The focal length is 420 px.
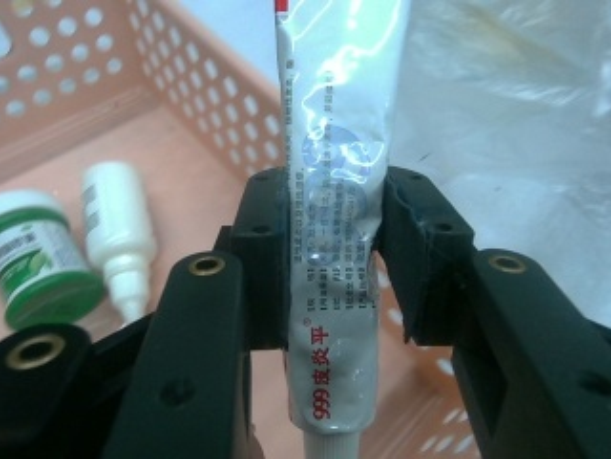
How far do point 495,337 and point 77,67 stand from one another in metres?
0.266

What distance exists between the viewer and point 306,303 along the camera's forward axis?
0.324 ft

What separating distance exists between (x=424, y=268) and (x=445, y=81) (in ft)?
0.855

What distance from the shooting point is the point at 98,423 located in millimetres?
62

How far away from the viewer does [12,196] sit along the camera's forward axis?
0.185m

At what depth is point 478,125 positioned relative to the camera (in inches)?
11.07

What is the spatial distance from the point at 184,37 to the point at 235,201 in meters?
0.088

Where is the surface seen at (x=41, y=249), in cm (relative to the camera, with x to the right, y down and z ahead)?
(-11.3, 0.9, 17.8)

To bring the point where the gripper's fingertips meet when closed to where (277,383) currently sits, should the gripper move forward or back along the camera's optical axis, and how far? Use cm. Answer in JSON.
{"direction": "forward", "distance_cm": 8.4}

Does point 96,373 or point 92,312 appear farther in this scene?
point 92,312

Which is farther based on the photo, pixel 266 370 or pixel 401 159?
pixel 401 159

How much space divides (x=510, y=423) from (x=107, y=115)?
0.906 feet

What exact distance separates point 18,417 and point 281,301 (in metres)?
0.046

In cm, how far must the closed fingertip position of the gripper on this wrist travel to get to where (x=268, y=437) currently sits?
12.2

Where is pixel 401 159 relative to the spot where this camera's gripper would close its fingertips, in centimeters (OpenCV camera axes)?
(5.5, -4.0, 15.6)

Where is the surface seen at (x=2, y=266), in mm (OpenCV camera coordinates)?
(-127, 16, 176)

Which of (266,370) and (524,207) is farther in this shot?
(524,207)

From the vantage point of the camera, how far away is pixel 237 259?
0.260 ft

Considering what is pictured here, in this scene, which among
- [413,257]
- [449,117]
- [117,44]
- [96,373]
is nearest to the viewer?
[96,373]

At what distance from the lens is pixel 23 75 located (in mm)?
227

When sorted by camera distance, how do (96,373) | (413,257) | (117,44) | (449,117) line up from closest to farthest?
(96,373) → (413,257) → (117,44) → (449,117)

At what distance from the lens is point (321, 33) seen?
0.085 meters

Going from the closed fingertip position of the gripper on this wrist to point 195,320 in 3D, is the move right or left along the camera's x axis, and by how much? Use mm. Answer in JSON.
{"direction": "left", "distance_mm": 24}

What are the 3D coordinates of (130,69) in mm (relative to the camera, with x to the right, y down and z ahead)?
(-111, -101, 264)

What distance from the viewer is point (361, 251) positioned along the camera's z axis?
9.7 centimetres

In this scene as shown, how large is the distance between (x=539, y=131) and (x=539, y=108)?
0.023 m

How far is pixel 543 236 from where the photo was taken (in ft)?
0.792
